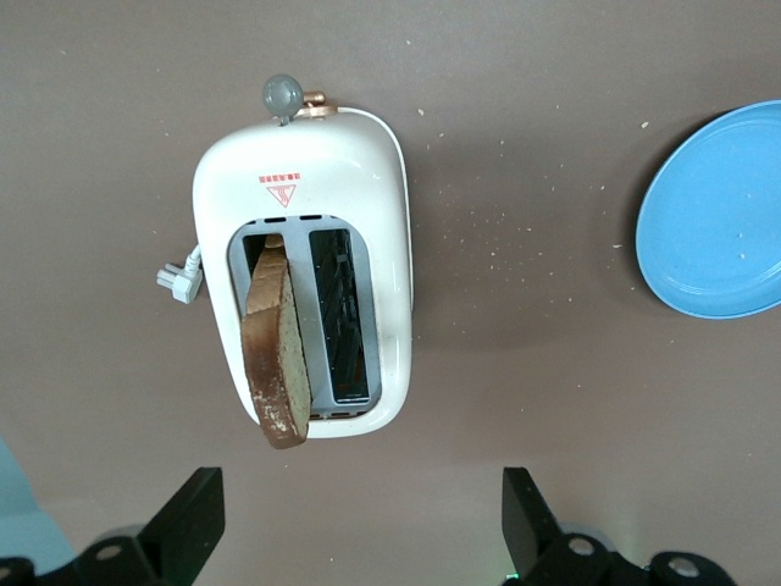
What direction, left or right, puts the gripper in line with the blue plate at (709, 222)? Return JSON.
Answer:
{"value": "right"}
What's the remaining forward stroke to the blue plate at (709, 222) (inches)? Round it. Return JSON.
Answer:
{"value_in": 11}
